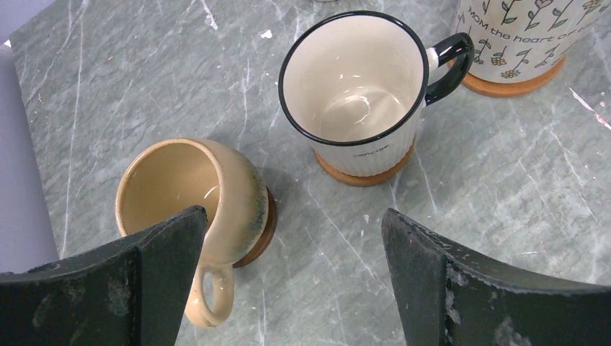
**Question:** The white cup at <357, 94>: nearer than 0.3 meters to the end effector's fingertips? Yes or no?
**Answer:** yes

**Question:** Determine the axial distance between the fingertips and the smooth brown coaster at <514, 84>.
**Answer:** The along-axis distance from the fingertips to the smooth brown coaster at <514, 84> works out to 13.5 centimeters.

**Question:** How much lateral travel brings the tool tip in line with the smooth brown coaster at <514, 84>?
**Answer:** Centering the tool tip on the smooth brown coaster at <514, 84> calls for a sideways translation of 17.4 centimeters right.

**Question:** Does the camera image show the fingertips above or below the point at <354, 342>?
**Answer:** The fingertips appear above the point at <354, 342> in the camera image.

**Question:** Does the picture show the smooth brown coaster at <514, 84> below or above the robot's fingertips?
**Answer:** In the picture, the smooth brown coaster at <514, 84> is above the robot's fingertips.

